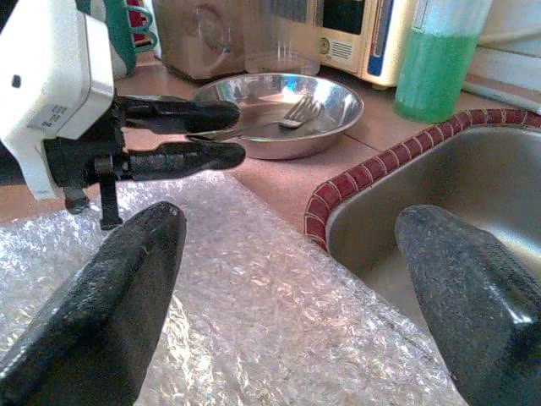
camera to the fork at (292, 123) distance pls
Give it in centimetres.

33.9 cm

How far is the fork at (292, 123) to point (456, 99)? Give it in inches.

6.5 in

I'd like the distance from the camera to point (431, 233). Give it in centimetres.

8.3 cm

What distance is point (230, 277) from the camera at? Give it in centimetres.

16.8 cm

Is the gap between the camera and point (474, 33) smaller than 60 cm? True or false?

true

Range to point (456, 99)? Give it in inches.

13.3 in

